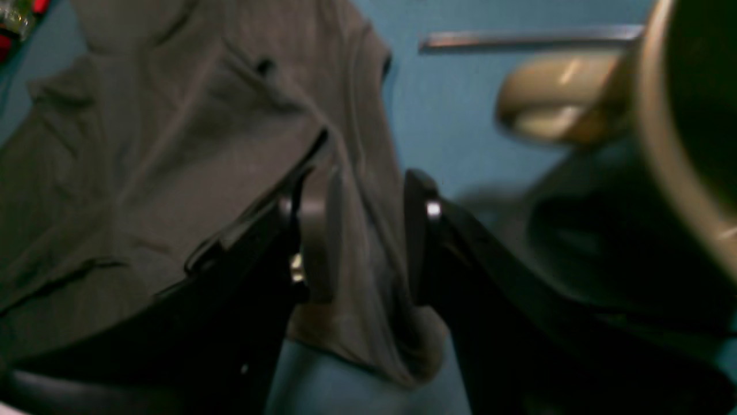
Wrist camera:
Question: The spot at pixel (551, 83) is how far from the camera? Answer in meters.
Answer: 0.081 meters

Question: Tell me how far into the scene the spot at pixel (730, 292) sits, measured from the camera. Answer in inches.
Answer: 4.7 inches

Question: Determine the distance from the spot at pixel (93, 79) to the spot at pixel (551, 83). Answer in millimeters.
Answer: 365 millimeters

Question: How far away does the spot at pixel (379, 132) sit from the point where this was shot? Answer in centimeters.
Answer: 17.2 centimeters

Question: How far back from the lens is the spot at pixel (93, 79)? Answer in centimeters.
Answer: 28.0 centimeters

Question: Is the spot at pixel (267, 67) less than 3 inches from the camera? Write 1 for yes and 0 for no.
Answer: 0

